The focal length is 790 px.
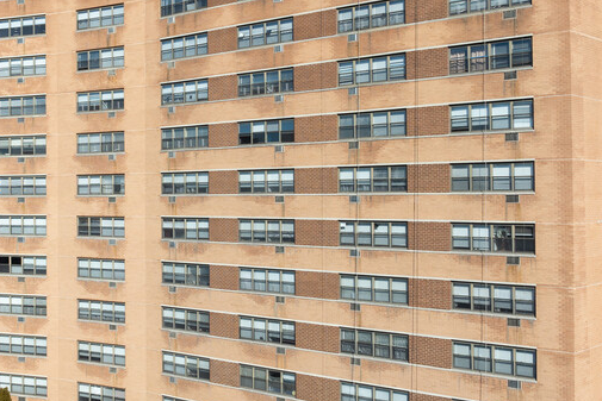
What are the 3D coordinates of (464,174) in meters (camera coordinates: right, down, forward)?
(7.49, -1.23, 38.25)

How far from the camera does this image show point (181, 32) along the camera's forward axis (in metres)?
48.2

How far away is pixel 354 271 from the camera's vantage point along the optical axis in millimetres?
41179

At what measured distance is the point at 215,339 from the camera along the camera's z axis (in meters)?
46.1

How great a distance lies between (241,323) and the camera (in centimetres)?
4514

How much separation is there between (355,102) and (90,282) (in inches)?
855

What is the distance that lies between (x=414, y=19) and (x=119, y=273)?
24.1 m

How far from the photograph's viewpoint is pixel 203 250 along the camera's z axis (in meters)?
46.9

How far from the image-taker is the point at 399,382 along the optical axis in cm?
3936

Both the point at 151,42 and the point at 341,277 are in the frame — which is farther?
the point at 151,42

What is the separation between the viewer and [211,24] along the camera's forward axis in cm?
4709

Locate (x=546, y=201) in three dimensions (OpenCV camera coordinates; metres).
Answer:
(10.56, 0.06, 36.25)

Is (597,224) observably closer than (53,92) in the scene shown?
Yes

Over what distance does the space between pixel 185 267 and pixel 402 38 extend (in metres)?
18.7

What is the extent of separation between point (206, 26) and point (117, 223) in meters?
13.8

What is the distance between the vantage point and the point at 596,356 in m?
37.0

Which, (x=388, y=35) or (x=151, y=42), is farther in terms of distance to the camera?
(x=151, y=42)

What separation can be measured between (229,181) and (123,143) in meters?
8.79

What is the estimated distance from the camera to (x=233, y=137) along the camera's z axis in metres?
46.0

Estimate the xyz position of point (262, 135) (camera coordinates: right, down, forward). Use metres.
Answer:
(-2.24, -3.74, 44.91)

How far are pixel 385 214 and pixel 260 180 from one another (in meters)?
8.16
